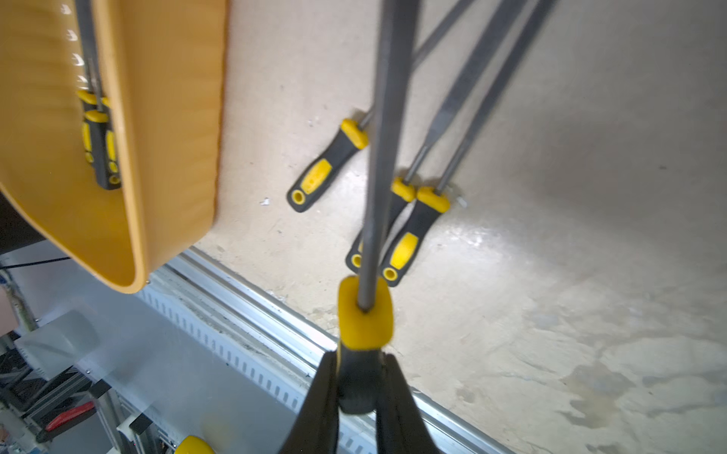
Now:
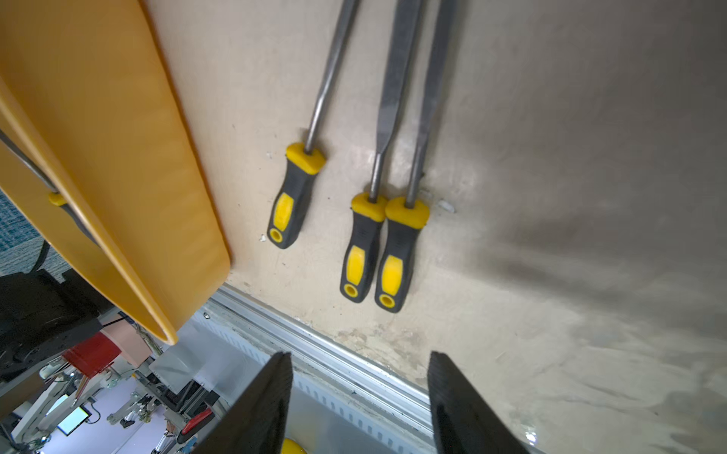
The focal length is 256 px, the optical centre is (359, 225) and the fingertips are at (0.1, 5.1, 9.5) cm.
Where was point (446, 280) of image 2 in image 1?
[441, 265]
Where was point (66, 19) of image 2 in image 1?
out of view
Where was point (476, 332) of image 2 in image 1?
[452, 314]
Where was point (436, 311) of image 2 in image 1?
[422, 292]
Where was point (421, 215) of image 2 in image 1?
[446, 203]
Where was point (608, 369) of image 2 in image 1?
[542, 347]
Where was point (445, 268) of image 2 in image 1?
[443, 254]
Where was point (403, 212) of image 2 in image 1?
[432, 197]
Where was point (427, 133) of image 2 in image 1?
[470, 140]
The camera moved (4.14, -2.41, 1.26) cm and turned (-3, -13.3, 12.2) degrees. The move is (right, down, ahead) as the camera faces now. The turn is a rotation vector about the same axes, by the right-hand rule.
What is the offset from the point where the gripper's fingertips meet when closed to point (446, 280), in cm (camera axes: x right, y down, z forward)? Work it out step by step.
In image 1: (441, 265)
Lens distortion: small
With the camera's turn undone = (441, 265) rotated by (3, 13.3, -12.2) degrees = (518, 228)
Parallax in x = 518 - 446 = 72 px
Pixels from centre = 518 - 359 = 159 px
Depth = (focal length * move right - pixels from centre * move ahead) / parallax = (256 * 4.14 - 159 * 1.26) / 72 = (1059.84 - 200.34) / 72 = 859.5 / 72 = 11.9 cm
Right of the camera: about 4.1 cm
Down from the camera: about 2.4 cm
Offset = (right, down, depth) - fingertips = (4.1, 2.4, 11.9) - (0.1, 5.1, 9.5) = (4.0, -2.7, 2.4) cm
Would closing now pinch that exact spot? no
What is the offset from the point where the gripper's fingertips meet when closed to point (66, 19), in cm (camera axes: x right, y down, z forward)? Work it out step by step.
In image 1: out of view, so can't triangulate
Estimated depth: about 9.3 cm
Right of the camera: about -10.7 cm
Down from the camera: about -7.0 cm
Offset = (right, down, depth) - fingertips = (-10.7, -7.0, 9.3) - (0.1, 5.1, 9.5) = (-10.8, -12.1, -0.2) cm
Would closing now pinch that exact spot? no
